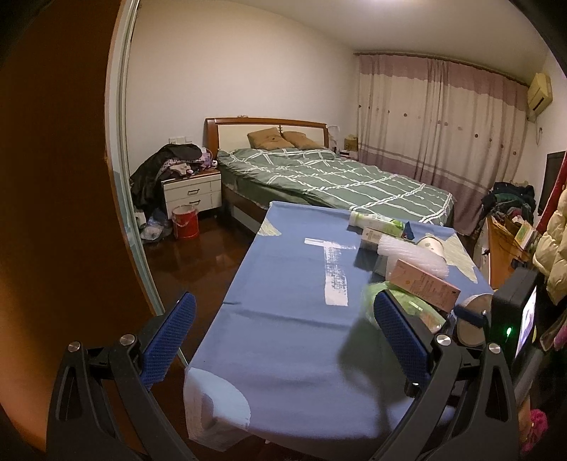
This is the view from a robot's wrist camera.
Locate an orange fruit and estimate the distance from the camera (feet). I don't see the orange fruit anywhere in the frame.
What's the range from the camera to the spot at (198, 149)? 6.3 ft
